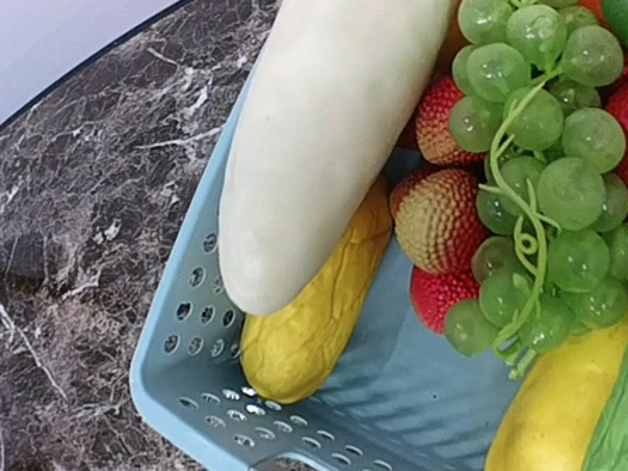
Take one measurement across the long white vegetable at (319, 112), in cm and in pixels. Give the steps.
Real size ~ 5.3 cm
Opposite edges: (251, 84), (394, 143)
Apparent size = sqrt((394 - 251)**2 + (143 - 84)**2) = 155 px
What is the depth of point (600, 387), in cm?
14.3
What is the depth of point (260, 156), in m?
0.150
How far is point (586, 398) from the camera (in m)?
0.145
